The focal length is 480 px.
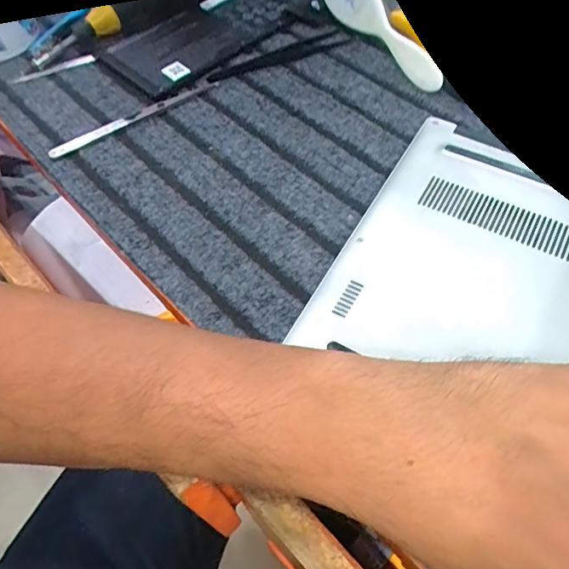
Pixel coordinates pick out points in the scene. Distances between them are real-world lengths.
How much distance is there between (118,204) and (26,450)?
16.5 centimetres

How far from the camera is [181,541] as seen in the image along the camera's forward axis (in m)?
0.406

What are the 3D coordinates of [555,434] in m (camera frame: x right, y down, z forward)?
(0.089, 0.049, 0.157)

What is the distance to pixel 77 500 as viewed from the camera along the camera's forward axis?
414 millimetres

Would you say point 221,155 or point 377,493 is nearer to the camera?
point 377,493

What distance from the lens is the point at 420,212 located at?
27.8 centimetres

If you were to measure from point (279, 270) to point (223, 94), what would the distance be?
16.5 cm

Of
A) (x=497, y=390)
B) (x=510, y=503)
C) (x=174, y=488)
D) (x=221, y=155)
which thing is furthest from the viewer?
(x=221, y=155)

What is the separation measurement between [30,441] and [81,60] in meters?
0.322

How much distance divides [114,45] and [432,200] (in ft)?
0.964

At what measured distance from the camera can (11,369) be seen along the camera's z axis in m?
0.178

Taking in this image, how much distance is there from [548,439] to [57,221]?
1.274 feet

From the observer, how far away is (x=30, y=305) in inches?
7.70

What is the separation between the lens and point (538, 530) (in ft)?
0.475

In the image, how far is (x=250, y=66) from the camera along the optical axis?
1.263 feet

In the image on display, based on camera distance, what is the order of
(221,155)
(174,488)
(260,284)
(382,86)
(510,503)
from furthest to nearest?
(382,86), (221,155), (260,284), (174,488), (510,503)

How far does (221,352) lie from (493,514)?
0.106m

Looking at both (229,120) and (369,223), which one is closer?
(369,223)

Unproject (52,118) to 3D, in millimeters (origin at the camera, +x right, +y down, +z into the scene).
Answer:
(-170, -121, 348)

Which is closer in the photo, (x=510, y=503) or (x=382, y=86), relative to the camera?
(x=510, y=503)

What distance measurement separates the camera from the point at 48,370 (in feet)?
0.585

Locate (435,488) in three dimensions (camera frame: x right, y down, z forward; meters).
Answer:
(0.049, 0.066, 0.154)

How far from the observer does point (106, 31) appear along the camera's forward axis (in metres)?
0.393
